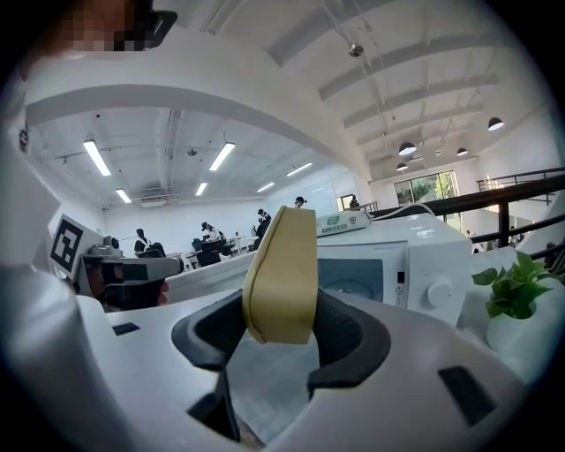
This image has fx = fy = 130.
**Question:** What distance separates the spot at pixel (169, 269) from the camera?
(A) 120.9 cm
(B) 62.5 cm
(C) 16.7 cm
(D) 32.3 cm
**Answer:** (C)

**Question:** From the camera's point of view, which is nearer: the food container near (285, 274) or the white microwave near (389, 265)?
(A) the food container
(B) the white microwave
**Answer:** (A)

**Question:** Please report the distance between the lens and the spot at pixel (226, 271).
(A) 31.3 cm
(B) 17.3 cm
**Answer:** (A)

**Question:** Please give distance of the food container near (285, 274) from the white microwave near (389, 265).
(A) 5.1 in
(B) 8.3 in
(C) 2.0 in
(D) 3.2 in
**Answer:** (B)

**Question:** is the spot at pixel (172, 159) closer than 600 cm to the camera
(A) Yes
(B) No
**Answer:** (A)

